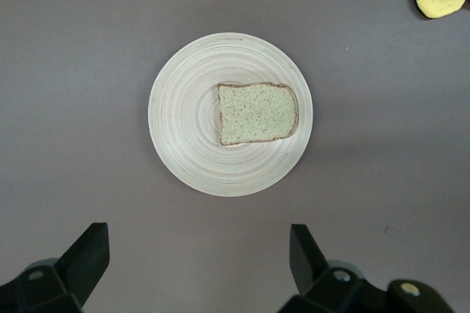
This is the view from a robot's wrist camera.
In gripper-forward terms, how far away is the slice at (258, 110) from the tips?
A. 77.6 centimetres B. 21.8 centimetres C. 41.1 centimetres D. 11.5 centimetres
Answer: C. 41.1 centimetres
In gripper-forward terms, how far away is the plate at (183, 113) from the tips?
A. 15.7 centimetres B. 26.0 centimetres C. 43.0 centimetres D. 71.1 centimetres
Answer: C. 43.0 centimetres
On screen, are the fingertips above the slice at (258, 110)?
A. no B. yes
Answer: A. no
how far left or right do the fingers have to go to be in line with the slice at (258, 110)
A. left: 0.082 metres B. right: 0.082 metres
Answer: B. right: 0.082 metres
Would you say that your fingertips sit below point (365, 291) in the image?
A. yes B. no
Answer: B. no
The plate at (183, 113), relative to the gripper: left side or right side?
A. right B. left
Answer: B. left
